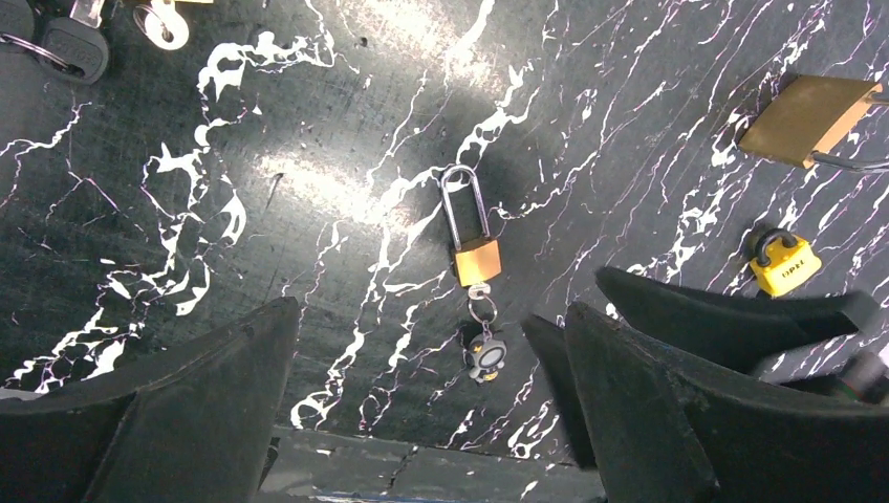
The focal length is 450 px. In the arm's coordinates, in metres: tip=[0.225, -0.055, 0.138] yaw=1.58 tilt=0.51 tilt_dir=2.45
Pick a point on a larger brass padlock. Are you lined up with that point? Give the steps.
Larger brass padlock: pixel (807, 117)
Going straight down, the gripper lands at: (355, 186)
Error right in the picture ≈ 0.307 m
Error up in the picture ≈ 0.025 m
Picture right, in the arm's axes = (cos(yaw), sin(yaw)) = (cos(1.58), sin(1.58)) = (-0.009, 1.000)
Picture up, in the arm's axes = (-sin(yaw), cos(yaw)) = (-1.000, -0.009)
Move = error right × picture right + error up × picture up = 0.307 × (-0.009, 1.000) + 0.025 × (-1.000, -0.009) = (-0.028, 0.307) m
Goal = tip + move = (0.225, -0.055) + (-0.028, 0.307) = (0.197, 0.252) m
Length of the move = √((-0.028)² + 0.307²) = 0.308 m
Lined up (within 0.02 m)? 0.308 ≥ 0.02, so no
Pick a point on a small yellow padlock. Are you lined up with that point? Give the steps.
Small yellow padlock: pixel (785, 261)
Going straight down, the gripper lands at: (355, 186)
Error right in the picture ≈ 0.368 m
Error up in the picture ≈ -0.103 m
Picture right, in the arm's axes = (cos(yaw), sin(yaw)) = (cos(1.58), sin(1.58)) = (-0.009, 1.000)
Picture up, in the arm's axes = (-sin(yaw), cos(yaw)) = (-1.000, -0.009)
Move = error right × picture right + error up × picture up = 0.368 × (-0.009, 1.000) + (-0.103) × (-1.000, -0.009) = (0.100, 0.369) m
Goal = tip + move = (0.225, -0.055) + (0.100, 0.369) = (0.325, 0.314) m
Length of the move = √(0.100² + 0.369²) = 0.382 m
Lined up (within 0.02 m)? 0.382 ≥ 0.02, so no
